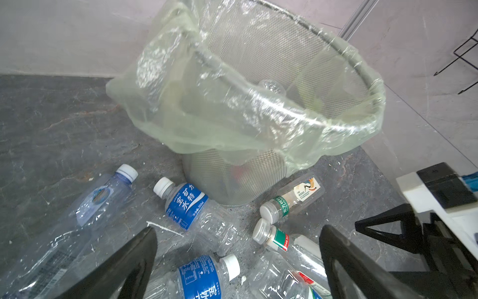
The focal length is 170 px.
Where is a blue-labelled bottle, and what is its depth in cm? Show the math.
Pixel: (50, 254)
Opposite edges: (56, 222), (84, 248)
Apparent span = √((84 − 56)² + (248 − 222)²) = 38 px
Physical span ≈ 4.9 cm
Depth = focal length × physical span / apparent span = 170 × 4.9 / 38 = 21.9 cm
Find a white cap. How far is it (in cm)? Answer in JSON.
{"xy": [127, 170], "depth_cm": 29.3}
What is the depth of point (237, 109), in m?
0.124
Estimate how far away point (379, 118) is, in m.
0.165
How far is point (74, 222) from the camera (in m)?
0.227
